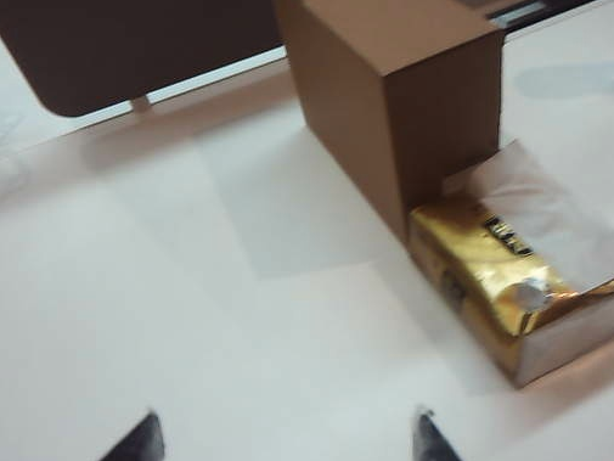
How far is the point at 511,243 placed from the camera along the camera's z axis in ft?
1.192

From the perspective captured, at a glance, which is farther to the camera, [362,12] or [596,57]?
[596,57]

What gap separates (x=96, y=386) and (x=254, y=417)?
0.130m

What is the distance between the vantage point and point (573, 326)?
33.5 cm

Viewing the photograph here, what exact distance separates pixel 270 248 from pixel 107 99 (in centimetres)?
32.1

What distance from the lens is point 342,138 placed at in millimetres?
502

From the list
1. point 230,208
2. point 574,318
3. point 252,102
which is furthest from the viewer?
point 252,102

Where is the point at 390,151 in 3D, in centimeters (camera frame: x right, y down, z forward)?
(5.9, -5.6, 38.4)

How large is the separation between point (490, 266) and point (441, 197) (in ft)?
0.262

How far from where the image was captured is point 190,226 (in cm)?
54.0

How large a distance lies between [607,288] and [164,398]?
30.8cm

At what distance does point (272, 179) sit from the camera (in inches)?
22.38

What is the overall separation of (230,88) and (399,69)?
0.426 meters

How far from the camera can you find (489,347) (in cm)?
36.4

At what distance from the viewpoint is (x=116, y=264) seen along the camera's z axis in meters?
0.521

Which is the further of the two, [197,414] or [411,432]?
[197,414]

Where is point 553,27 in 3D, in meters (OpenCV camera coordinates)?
(0.317, -0.261, 0.687)

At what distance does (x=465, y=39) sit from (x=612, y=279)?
0.579ft

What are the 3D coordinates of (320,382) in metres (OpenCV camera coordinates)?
(0.010, 0.107, 0.392)

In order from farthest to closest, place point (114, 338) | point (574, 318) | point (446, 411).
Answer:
point (114, 338)
point (446, 411)
point (574, 318)

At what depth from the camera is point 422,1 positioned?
1.277 ft

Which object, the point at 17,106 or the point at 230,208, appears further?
the point at 17,106

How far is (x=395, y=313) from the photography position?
42.1 cm
